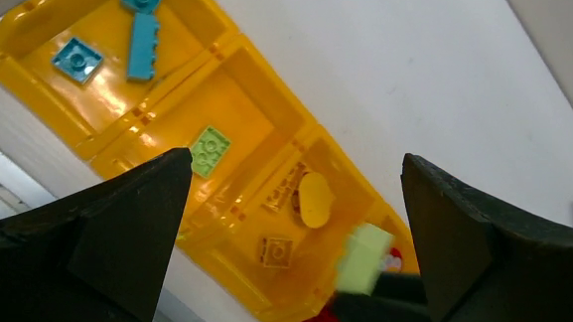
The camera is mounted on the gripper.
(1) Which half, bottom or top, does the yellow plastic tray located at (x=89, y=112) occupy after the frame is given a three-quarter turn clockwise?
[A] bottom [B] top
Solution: [A]
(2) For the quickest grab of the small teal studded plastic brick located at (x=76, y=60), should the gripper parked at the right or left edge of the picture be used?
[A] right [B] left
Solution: [B]
